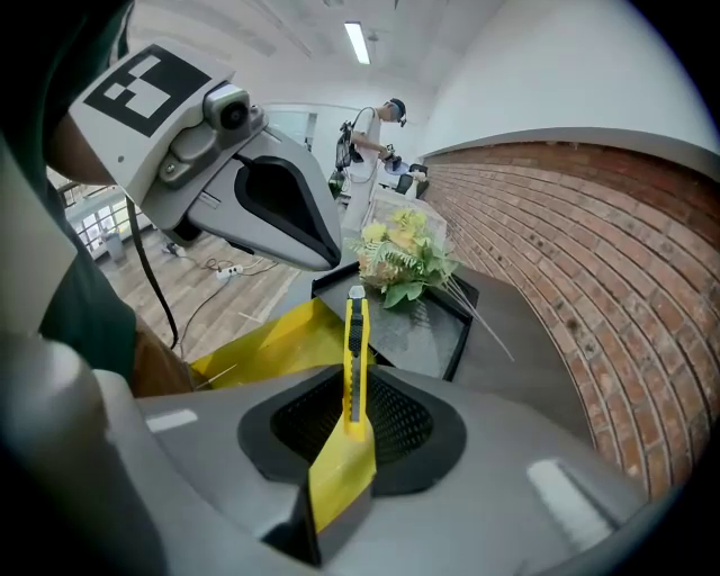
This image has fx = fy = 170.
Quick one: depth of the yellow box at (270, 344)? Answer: Estimated at 8.4 inches.
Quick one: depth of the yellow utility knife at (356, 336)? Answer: Estimated at 4.8 inches.
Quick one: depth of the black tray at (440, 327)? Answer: Estimated at 9.1 inches.
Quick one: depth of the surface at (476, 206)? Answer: Estimated at 40.8 inches.
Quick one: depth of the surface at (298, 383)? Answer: Estimated at 2.9 inches.
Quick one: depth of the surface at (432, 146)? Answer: Estimated at 80.6 inches.
